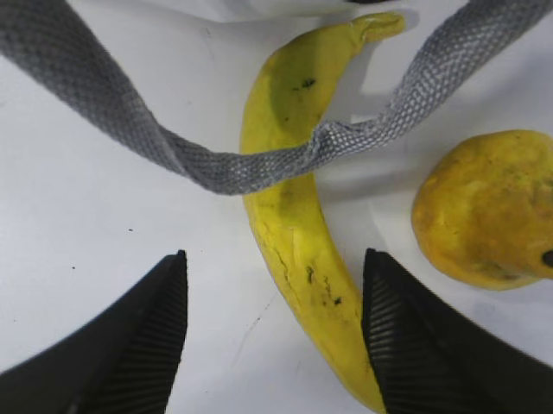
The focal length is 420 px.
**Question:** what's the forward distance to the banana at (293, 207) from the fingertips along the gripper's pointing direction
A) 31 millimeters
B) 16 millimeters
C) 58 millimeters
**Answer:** C) 58 millimeters

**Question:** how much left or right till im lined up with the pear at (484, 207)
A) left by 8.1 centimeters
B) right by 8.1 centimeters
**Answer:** B) right by 8.1 centimeters

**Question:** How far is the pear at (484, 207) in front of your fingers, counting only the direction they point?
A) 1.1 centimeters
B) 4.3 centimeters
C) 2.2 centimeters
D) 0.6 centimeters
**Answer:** B) 4.3 centimeters

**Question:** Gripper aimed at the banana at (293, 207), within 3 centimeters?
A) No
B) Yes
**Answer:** B) Yes

